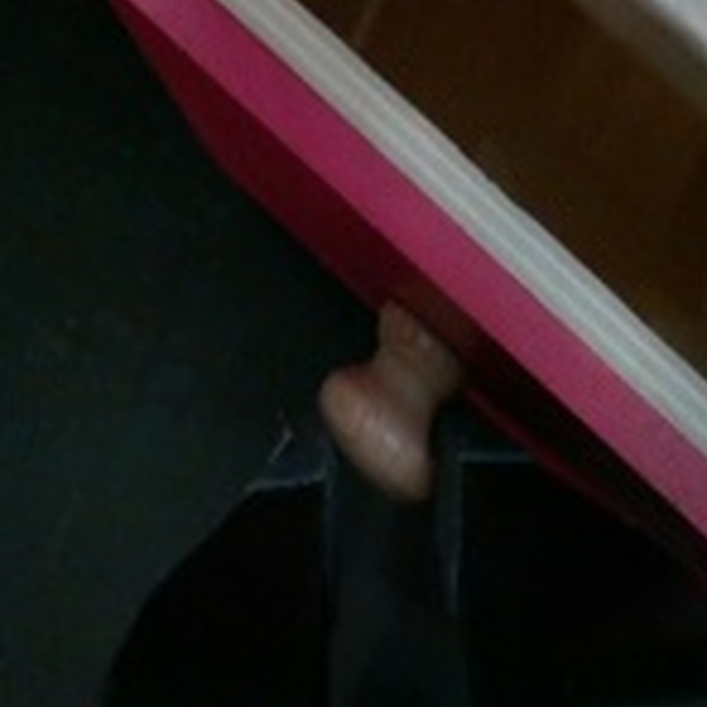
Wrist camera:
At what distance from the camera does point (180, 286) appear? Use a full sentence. Relative to the camera, point (180, 286) sits at a depth of 7.0 in.
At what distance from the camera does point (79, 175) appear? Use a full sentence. Relative to the camera, point (79, 175) sits at a depth of 7.0 in.
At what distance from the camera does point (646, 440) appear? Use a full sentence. Relative to the camera, point (646, 440) sits at a depth of 3.3 in.
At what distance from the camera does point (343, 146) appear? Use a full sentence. Relative to the camera, point (343, 146) sits at a depth of 3.3 in.
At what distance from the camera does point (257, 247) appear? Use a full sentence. Relative to the camera, point (257, 247) sits at a depth of 7.0 in.
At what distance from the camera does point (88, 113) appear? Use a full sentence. Relative to the camera, point (88, 113) sits at a depth of 7.1 in.
